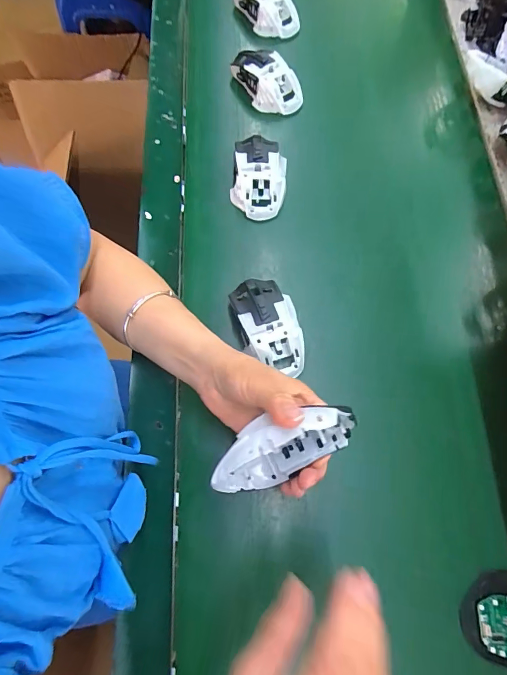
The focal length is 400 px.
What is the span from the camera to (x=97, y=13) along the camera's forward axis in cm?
106.6

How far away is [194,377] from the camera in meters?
0.355

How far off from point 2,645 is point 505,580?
0.392 m

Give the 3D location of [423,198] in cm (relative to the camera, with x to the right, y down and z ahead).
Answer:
(21.4, -17.6, 50.2)

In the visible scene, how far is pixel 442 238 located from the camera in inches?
18.83

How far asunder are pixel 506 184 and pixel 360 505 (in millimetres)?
437

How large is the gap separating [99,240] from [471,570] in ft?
1.558

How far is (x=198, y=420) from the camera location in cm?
40.8

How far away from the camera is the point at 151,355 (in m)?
0.385

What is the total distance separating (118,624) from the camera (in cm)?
35.5

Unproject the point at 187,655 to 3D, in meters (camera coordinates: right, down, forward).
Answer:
(-0.057, 0.273, 0.341)

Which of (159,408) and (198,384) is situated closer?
(198,384)

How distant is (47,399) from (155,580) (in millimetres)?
214

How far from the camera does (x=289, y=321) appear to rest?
411 millimetres

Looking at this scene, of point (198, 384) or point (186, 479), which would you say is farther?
point (186, 479)

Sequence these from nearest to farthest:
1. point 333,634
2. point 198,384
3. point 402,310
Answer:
1. point 333,634
2. point 198,384
3. point 402,310

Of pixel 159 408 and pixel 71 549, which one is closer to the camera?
pixel 71 549

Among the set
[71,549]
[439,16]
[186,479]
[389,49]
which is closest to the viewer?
[71,549]

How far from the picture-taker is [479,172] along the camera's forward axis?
1.804 ft

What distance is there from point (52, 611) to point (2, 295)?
0.197 meters

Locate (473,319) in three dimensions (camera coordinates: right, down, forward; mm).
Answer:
(259, -22, 470)

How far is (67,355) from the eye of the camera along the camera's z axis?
282mm

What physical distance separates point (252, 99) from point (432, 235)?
30.0 cm
